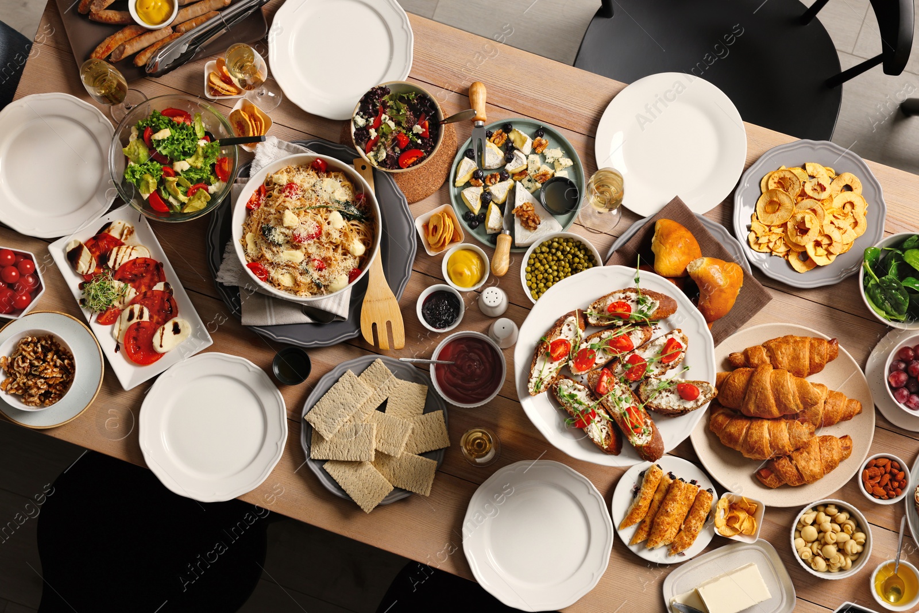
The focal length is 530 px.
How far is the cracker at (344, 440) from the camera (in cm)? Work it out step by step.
Opposite edges: (312, 440), (375, 442)
Real size ≈ 26.4 cm
Size in the image = √((375 - 312)² + (442 - 440)²) = 63 px
Distance = focal length · real size / size in the image = 530 · 26.4 / 63 = 222.1 cm
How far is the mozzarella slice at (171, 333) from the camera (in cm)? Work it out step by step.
Opposite edges: (153, 348), (188, 322)
Real size ≈ 18.3 cm
Size in the image = √((188 - 153)² + (348 - 322)²) = 44 px
Distance = focal length · real size / size in the image = 530 · 18.3 / 44 = 220.4 cm
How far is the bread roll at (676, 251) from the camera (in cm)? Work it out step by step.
Opposite edges: (672, 220), (672, 277)
Real size ≈ 23.1 cm
Size in the image = 277 - 220 = 57 px
Distance = focal length · real size / size in the image = 530 · 23.1 / 57 = 214.8 cm
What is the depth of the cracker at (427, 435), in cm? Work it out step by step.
Opposite edges: (404, 448), (448, 437)
Real size ≈ 18.9 cm
Size in the image = √((448 - 404)² + (448 - 437)²) = 45 px
Distance = focal length · real size / size in the image = 530 · 18.9 / 45 = 222.6 cm
